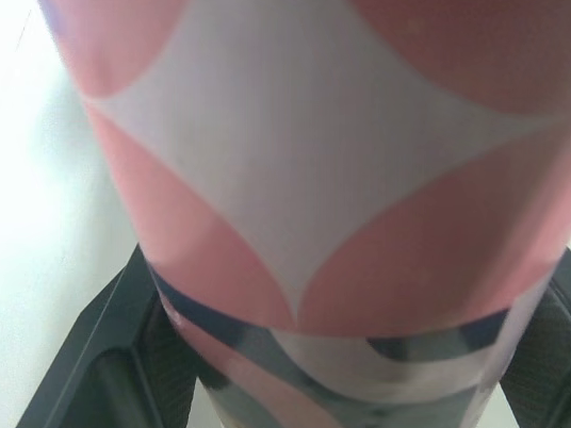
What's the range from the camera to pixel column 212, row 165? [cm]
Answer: 4.8
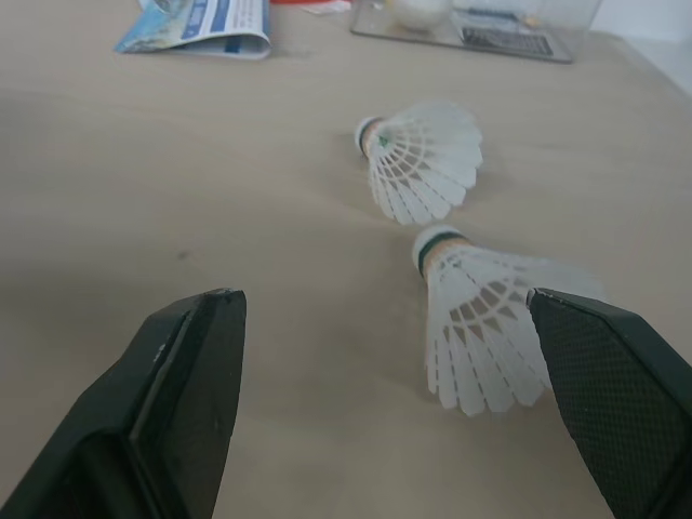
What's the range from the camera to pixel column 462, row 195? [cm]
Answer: 20.0
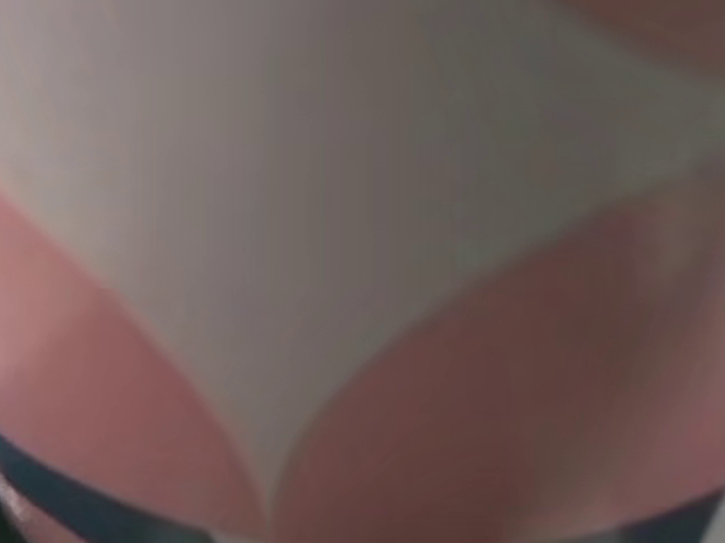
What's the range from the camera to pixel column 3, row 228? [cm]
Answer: 4.9
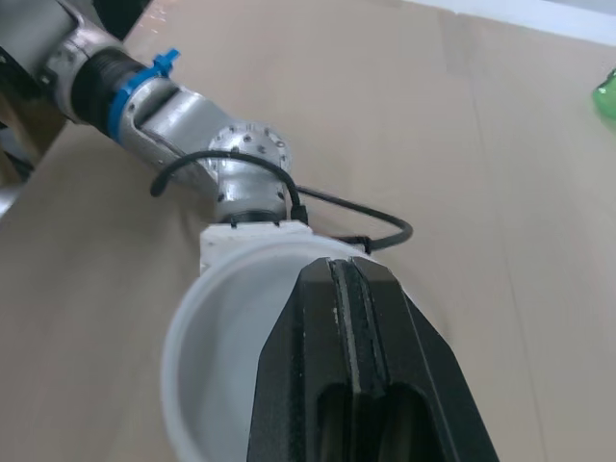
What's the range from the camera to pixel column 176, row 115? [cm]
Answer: 23.9
